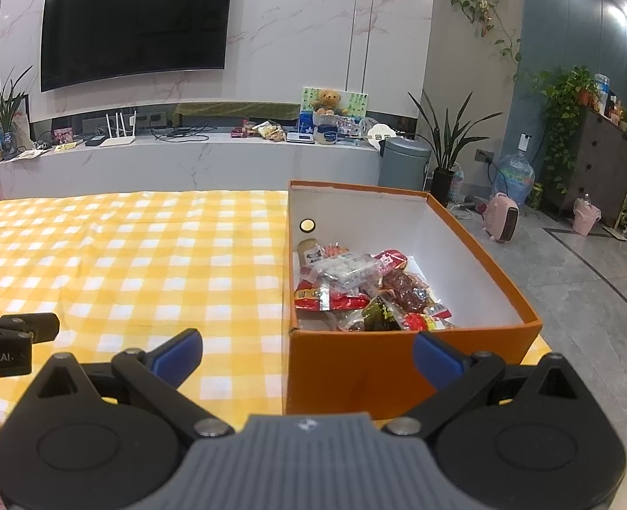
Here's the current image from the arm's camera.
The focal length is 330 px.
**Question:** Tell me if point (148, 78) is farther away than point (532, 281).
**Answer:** Yes.

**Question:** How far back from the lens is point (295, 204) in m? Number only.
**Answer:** 0.46

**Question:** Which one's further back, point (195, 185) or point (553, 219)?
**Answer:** point (553, 219)

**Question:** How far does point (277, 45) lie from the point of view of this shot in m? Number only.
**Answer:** 1.54

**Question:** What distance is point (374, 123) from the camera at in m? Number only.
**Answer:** 1.79

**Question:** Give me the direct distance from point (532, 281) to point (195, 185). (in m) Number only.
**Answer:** 1.77

